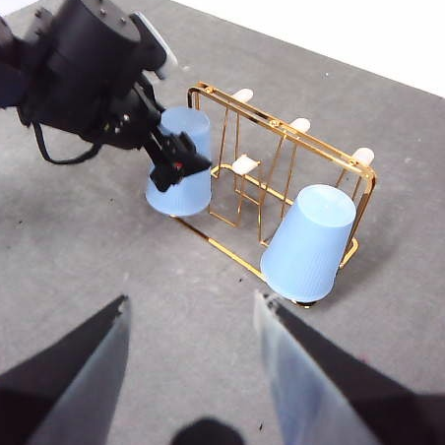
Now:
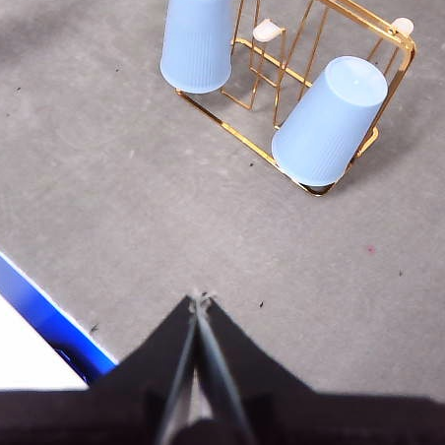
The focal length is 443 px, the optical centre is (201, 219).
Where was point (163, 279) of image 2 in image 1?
[160, 404]
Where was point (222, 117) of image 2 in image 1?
[211, 235]
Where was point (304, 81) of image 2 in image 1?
[284, 198]
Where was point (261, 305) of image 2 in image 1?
[260, 428]
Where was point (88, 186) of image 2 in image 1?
[84, 312]
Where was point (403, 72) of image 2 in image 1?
[368, 194]
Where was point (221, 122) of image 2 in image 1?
[210, 240]
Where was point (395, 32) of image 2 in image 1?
[356, 163]
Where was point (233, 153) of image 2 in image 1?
[223, 269]
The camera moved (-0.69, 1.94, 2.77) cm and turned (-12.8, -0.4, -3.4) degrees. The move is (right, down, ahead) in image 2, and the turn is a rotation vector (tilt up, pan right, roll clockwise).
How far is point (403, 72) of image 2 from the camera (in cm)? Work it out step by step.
Same point in image 1: (368, 194)
Lens distortion: small
With the camera's turn undone = (368, 194) rotated by (12.8, 0.4, 3.4) degrees = (382, 102)
Disparity in y = 102 - 72 = 30 px
Pixels from centre = 102 - 219 = -117 px
Depth = (focal length * move down - pixels from centre * move ahead) / disparity = (443 * 1.94 - (-117) * 2.77) / 30 = (859.42 - (-324.09)) / 30 = 1183.51 / 30 = 39.5 cm
